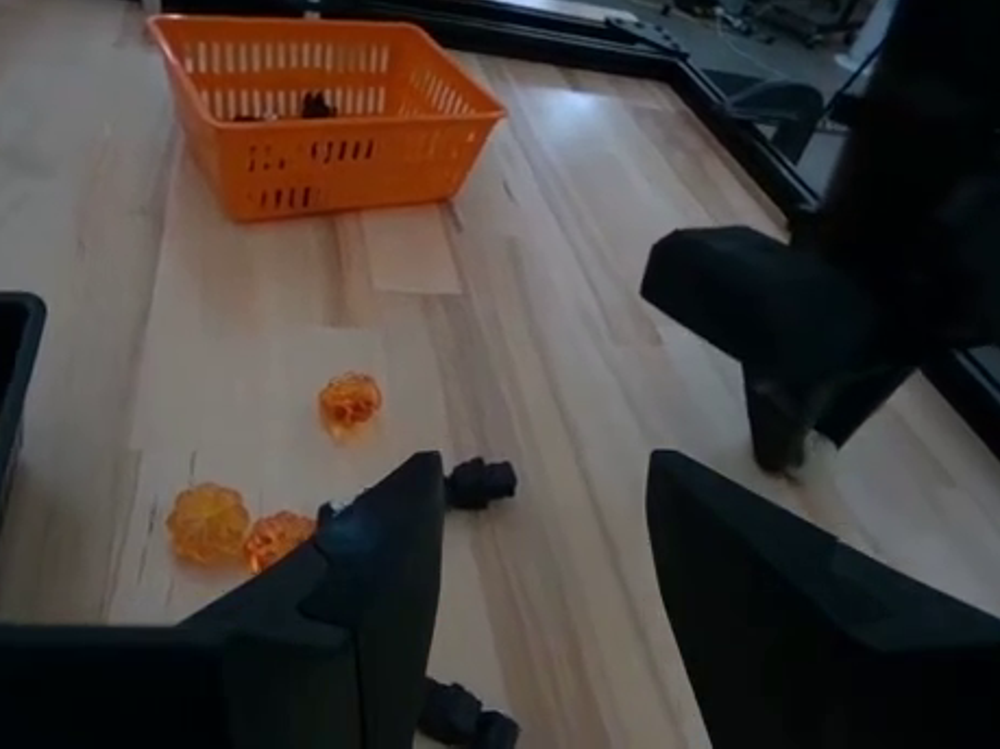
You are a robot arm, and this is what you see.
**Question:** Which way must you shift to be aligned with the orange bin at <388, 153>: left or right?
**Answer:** left

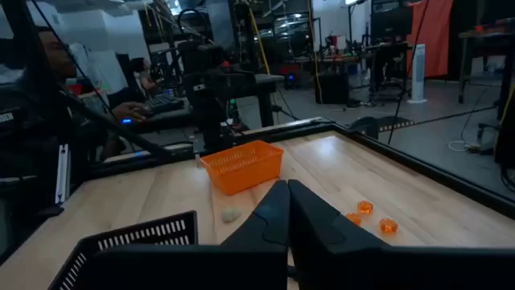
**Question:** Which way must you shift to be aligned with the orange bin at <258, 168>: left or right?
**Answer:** left

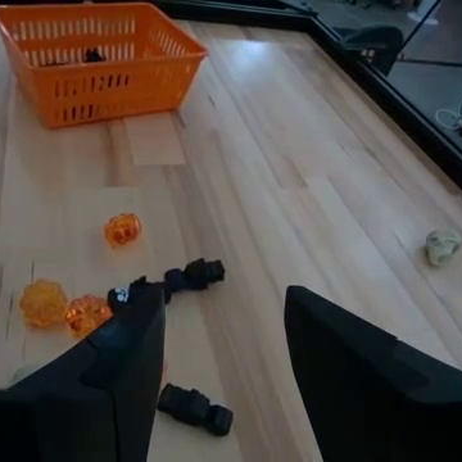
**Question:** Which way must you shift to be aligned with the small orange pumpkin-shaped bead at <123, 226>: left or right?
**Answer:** left

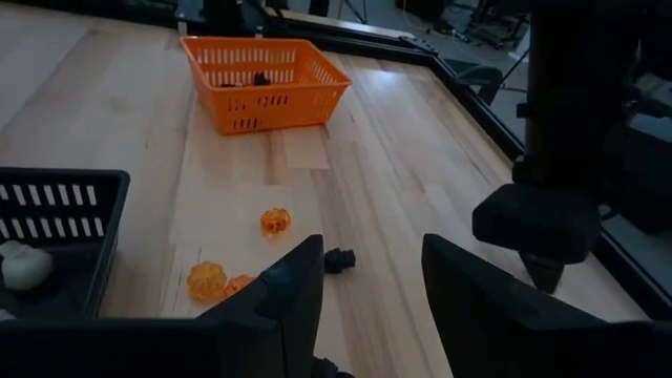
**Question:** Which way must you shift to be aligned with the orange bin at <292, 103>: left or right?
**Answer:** left

